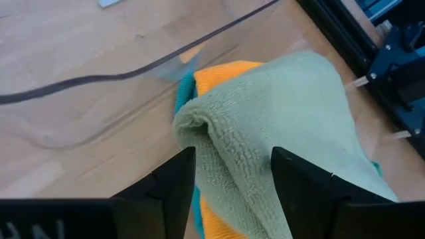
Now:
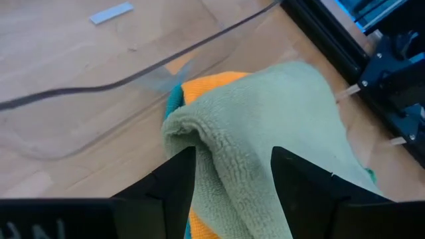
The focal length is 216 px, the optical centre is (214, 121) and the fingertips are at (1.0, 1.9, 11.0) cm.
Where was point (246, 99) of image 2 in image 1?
[258, 92]
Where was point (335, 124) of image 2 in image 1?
[344, 117]
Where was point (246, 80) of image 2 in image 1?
[258, 71]
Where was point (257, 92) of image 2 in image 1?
[269, 85]
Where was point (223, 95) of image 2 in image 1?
[236, 87]
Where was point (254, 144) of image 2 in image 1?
[264, 139]
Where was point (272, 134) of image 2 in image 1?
[282, 128]
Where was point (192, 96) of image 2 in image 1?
[204, 86]
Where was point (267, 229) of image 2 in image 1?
[279, 222]
